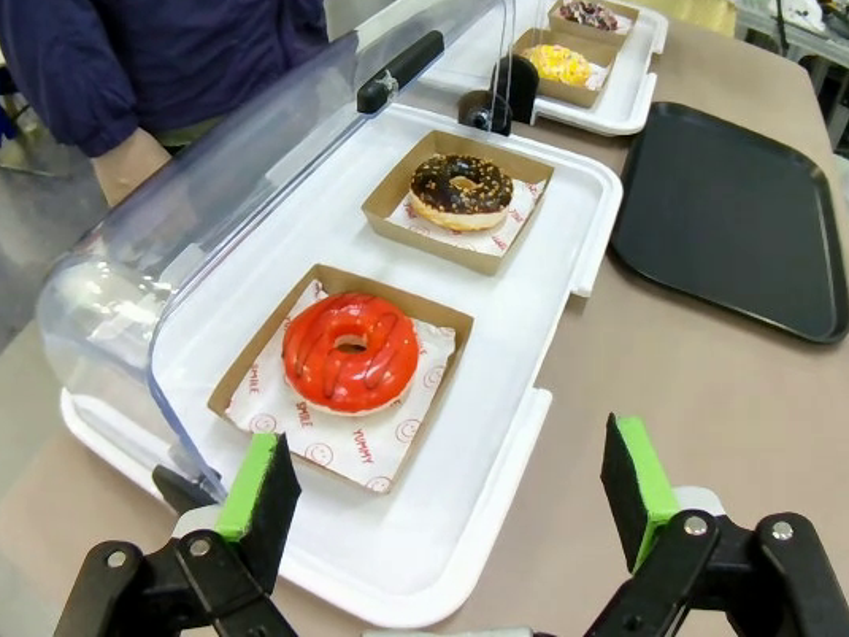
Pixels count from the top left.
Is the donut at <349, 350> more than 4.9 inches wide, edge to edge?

No

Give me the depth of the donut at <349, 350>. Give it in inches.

About 15.1 inches

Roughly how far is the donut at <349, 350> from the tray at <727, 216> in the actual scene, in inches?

About 16.6 inches

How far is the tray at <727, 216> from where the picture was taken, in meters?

About 0.539 meters

